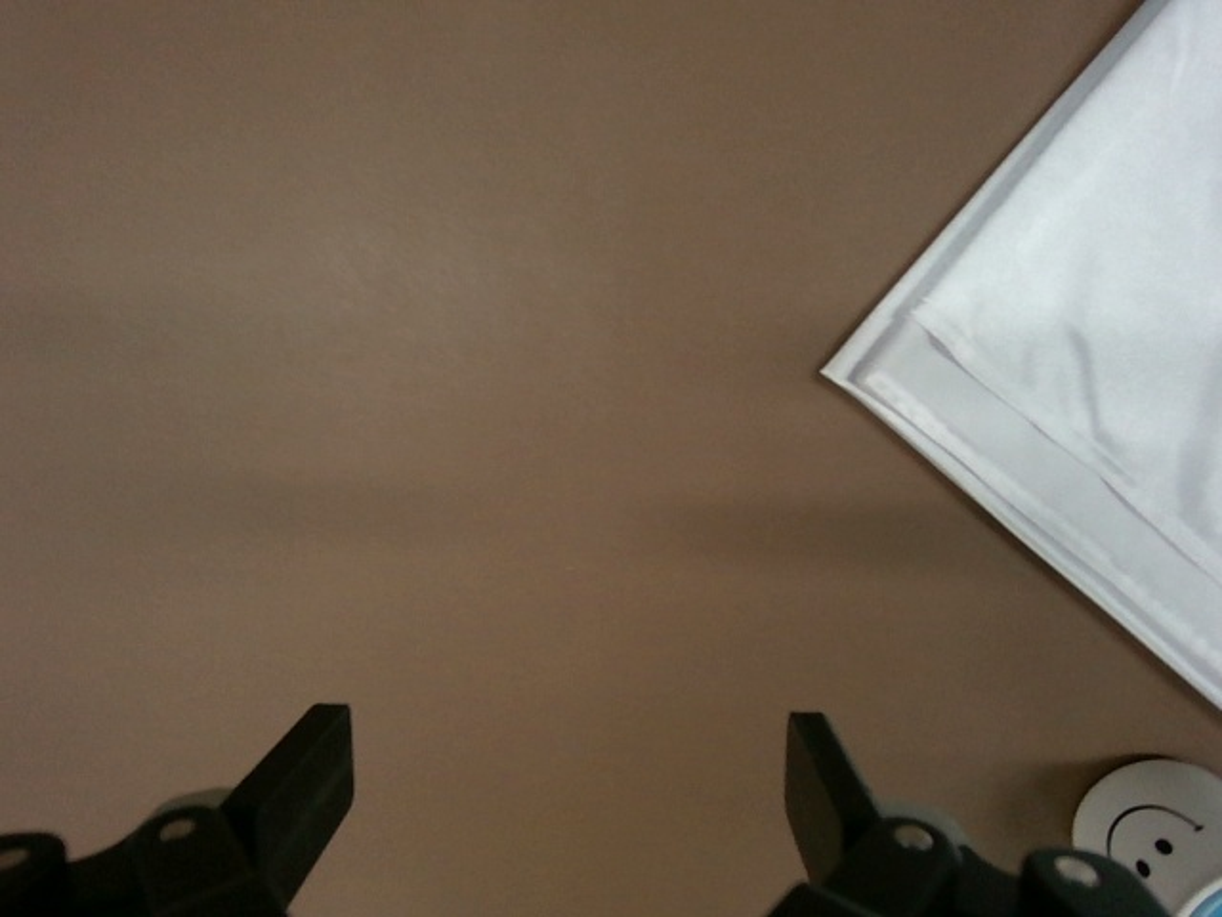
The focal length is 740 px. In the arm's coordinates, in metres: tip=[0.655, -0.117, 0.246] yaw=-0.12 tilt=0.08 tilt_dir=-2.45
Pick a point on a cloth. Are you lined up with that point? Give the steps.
Cloth: at (1041, 354)
Spot straight below the gripper: (624, 513)
Gap right in the picture ~ 0.219 m
Gap up in the picture ~ 0.084 m
Picture right, in the arm's axes = (cos(yaw), sin(yaw)) = (cos(-0.12), sin(-0.12)) = (0.993, -0.120)
Picture up, in the arm's axes = (-sin(yaw), cos(yaw)) = (0.120, 0.993)
Move = gap right * picture right + gap up * picture up = 0.219 * (0.993, -0.120) + 0.084 * (0.120, 0.993) = (0.228, 0.057) m
Target = tip + move = (0.655, -0.117) + (0.228, 0.057) = (0.883, -0.060) m
Length of the move = sqrt(0.228**2 + 0.057**2) = 0.235 m
Lined up (within 0.02 m)? 0.235 >= 0.02, so no
